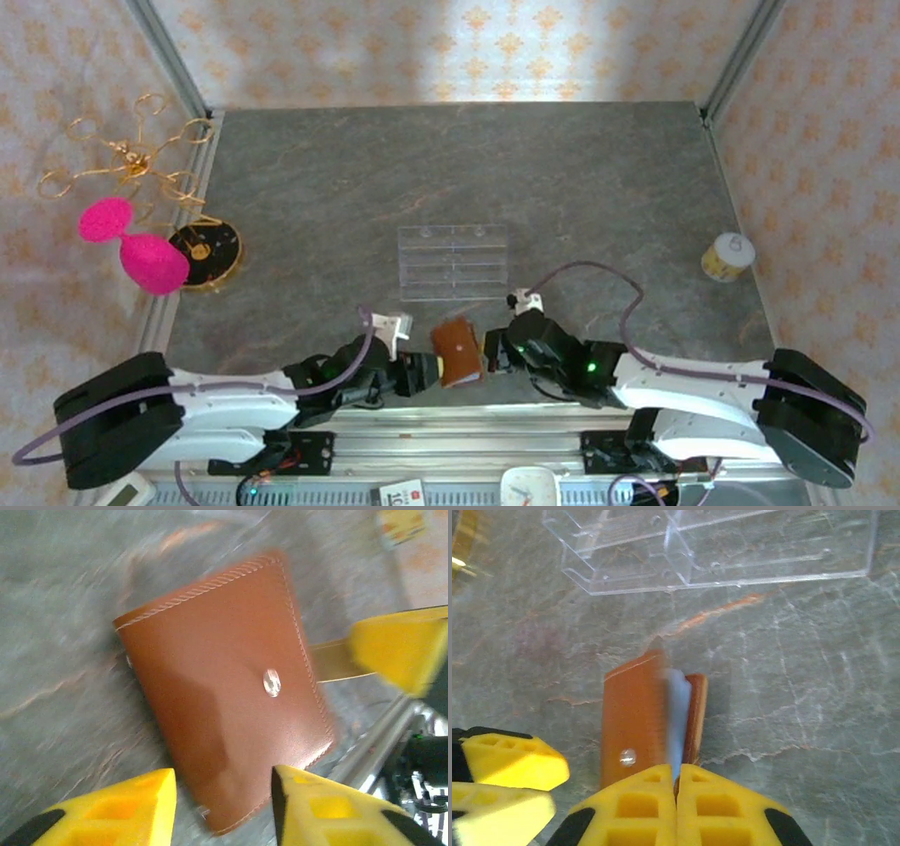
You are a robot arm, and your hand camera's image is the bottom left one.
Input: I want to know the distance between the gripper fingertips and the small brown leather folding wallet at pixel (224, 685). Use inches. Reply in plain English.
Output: Distance is 1.6 inches.
